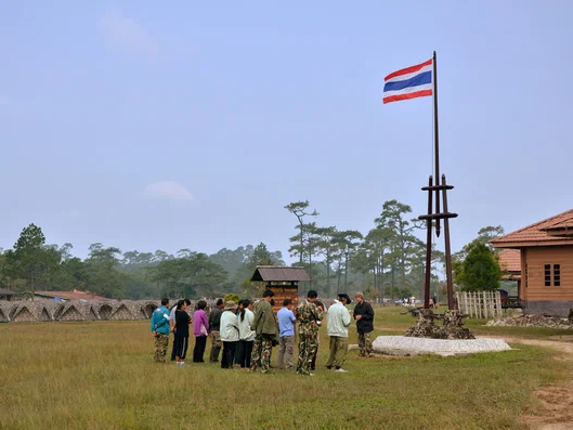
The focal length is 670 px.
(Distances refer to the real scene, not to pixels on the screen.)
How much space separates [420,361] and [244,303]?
14.9 feet

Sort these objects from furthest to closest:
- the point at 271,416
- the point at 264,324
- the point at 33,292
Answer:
the point at 33,292 > the point at 264,324 > the point at 271,416

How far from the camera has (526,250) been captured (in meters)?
32.9

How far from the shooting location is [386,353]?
60.5ft

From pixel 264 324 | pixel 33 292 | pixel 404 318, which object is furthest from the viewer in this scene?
pixel 33 292

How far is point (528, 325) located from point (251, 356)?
19.4m

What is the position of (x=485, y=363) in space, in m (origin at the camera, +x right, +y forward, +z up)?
(4.53, 15.26, -3.37)

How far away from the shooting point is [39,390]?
39.4ft

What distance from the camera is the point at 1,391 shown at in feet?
40.4

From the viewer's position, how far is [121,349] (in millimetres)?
20207

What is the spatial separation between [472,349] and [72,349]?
11555 mm

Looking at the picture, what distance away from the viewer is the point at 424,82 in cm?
1945

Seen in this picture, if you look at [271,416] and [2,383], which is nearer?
[271,416]

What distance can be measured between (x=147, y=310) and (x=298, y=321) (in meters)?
34.5

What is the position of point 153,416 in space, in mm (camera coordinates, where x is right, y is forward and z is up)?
(-1903, 9505, -2878)

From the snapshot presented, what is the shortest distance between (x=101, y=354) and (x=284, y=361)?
6005 mm

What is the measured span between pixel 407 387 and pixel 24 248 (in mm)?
71827

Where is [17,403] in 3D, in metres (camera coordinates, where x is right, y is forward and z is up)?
(-4.37, 10.78, -3.07)

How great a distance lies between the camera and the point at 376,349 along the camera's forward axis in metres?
18.7

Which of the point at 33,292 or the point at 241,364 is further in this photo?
the point at 33,292

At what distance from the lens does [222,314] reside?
15818 mm

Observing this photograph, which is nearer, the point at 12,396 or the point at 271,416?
the point at 271,416

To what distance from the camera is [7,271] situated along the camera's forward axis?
252 ft
